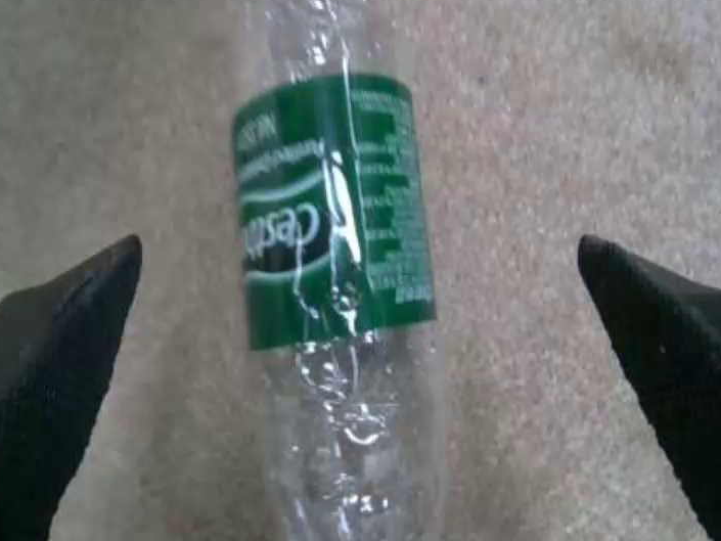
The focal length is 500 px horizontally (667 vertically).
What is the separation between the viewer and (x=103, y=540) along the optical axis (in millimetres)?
190

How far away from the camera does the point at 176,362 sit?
0.198 meters

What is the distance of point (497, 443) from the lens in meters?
0.197

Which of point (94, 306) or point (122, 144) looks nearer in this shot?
point (94, 306)

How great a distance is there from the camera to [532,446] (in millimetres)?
198

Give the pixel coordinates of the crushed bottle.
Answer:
(335, 216)

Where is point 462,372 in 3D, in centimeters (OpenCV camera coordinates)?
(4.0, 3.0, 20.0)

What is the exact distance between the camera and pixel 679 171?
213 mm

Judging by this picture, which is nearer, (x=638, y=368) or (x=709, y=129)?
(x=638, y=368)

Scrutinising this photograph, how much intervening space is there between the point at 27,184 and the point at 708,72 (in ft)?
0.956

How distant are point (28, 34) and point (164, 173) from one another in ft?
0.267

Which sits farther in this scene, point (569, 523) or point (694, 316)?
point (569, 523)

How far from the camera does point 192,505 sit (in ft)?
0.631

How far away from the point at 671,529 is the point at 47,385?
21.3 cm

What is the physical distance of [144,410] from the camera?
7.71 inches

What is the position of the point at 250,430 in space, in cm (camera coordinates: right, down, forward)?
(-4.4, 4.8, 19.7)

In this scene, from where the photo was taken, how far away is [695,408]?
9.0cm
